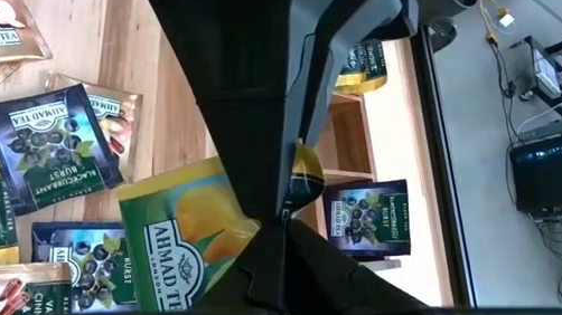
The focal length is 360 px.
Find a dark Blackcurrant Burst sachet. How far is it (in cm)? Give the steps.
Pixel: (57, 163)
Edge pixels: (32, 97), (68, 198)
Span in the image = √((68 - 32)² + (198 - 97)²) = 107 px
True span ≈ 7.1 cm
Depth = focal length × true span / span in the image = 360 × 7.1 / 107 = 23.9 cm
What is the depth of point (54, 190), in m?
0.226
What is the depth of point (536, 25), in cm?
332.2
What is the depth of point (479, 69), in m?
2.592
